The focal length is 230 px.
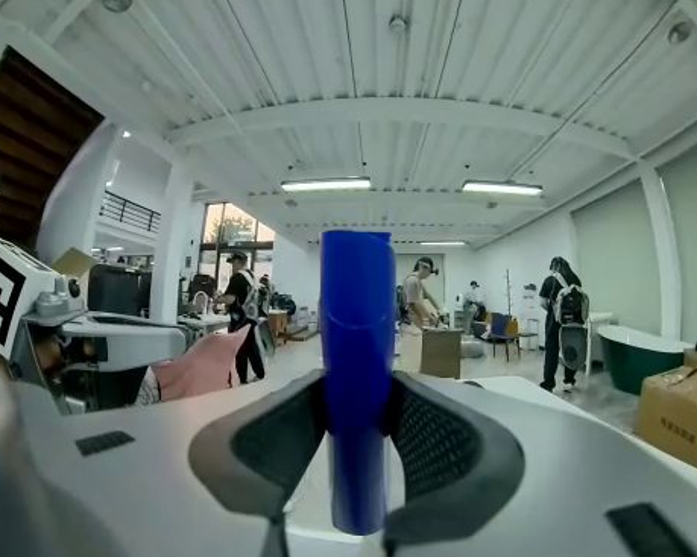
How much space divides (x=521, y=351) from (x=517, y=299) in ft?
4.021

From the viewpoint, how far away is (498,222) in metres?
4.632

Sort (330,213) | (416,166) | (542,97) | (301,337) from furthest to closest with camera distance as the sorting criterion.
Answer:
(301,337)
(330,213)
(416,166)
(542,97)

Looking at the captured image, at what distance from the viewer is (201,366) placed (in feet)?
4.822

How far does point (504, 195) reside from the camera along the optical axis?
3.352 m

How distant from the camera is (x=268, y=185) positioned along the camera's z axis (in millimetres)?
3567

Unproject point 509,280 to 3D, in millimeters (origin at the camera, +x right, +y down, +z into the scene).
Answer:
(3800, 85, 4719)

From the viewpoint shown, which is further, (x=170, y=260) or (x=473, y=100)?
(x=170, y=260)

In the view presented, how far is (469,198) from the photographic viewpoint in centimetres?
346.4

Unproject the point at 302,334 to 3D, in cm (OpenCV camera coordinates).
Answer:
(-121.1, 149.6, 601.0)

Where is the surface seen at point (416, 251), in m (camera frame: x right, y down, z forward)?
(1.757, -0.694, 5.704)

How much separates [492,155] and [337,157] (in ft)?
6.651

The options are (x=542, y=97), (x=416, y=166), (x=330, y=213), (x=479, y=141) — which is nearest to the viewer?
(x=542, y=97)

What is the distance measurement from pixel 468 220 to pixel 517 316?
245.7 cm

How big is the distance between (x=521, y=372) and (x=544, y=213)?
120.96 inches

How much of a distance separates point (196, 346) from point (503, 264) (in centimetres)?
603.2

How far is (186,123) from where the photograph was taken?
1940mm

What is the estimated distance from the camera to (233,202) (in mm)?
3699

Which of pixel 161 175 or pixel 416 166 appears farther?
pixel 161 175

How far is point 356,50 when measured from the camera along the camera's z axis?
1.262 meters

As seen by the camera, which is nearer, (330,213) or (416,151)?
(416,151)

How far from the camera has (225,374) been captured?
5.296 ft

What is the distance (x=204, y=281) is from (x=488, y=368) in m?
5.180
